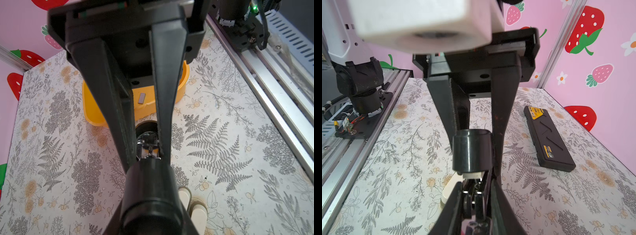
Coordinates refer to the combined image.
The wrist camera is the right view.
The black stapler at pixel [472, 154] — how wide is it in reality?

1.1 inches, roughly.

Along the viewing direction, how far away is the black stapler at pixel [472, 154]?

3.2 inches.

